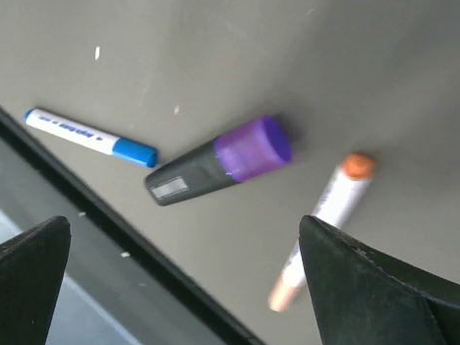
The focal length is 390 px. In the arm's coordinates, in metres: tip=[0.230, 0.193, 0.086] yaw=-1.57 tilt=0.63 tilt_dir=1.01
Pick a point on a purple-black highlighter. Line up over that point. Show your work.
Purple-black highlighter: pixel (223, 163)
Going straight down, the gripper lands at: (242, 163)
Offset right in the image ~ -0.011 m
Offset up in the image ~ -0.003 m
Image right, in the arm's axes = (cos(yaw), sin(yaw)) = (cos(-1.57), sin(-1.57)) = (0.001, -1.000)
Image up, in the arm's axes = (-sin(yaw), cos(yaw)) = (1.000, 0.001)
Move = offset right * image right + offset up * image up = -0.011 * (0.001, -1.000) + (-0.003) * (1.000, 0.001) = (-0.003, 0.011) m
New position = tip + move = (0.230, 0.193) + (-0.003, 0.011) = (0.227, 0.204) m
Distance to move = sqrt((-0.003)**2 + 0.011**2) = 0.011 m
Lined up to begin with (within 0.02 m)? 0.011 < 0.02, so yes
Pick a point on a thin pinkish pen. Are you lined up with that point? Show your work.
Thin pinkish pen: pixel (338, 201)
Going straight down, the gripper lands at: (242, 163)
Offset right in the image ~ 0.047 m
Offset up in the image ~ -0.008 m
Image right, in the arm's axes = (cos(yaw), sin(yaw)) = (cos(-1.57), sin(-1.57)) = (0.001, -1.000)
Image up, in the arm's axes = (-sin(yaw), cos(yaw)) = (1.000, 0.001)
Move = offset right * image right + offset up * image up = 0.047 * (0.001, -1.000) + (-0.008) * (1.000, 0.001) = (-0.008, -0.047) m
New position = tip + move = (0.230, 0.193) + (-0.008, -0.047) = (0.222, 0.146) m
Distance to move = sqrt((-0.008)**2 + (-0.047)**2) = 0.048 m
Lined up (within 0.02 m)? 0.048 >= 0.02, so no
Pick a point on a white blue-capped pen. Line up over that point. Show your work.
White blue-capped pen: pixel (90, 138)
Going straight down, the gripper lands at: (242, 163)
Offset right in the image ~ -0.118 m
Offset up in the image ~ -0.024 m, after correcting for the viewing angle (in raw pixels, the point is above the landing spot)
Image right, in the arm's axes = (cos(yaw), sin(yaw)) = (cos(-1.57), sin(-1.57)) = (0.001, -1.000)
Image up, in the arm's axes = (-sin(yaw), cos(yaw)) = (1.000, 0.001)
Move = offset right * image right + offset up * image up = -0.118 * (0.001, -1.000) + (-0.024) * (1.000, 0.001) = (-0.024, 0.118) m
New position = tip + move = (0.230, 0.193) + (-0.024, 0.118) = (0.206, 0.311) m
Distance to move = sqrt((-0.024)**2 + 0.118**2) = 0.120 m
Lined up to begin with (within 0.02 m)? 0.120 >= 0.02, so no
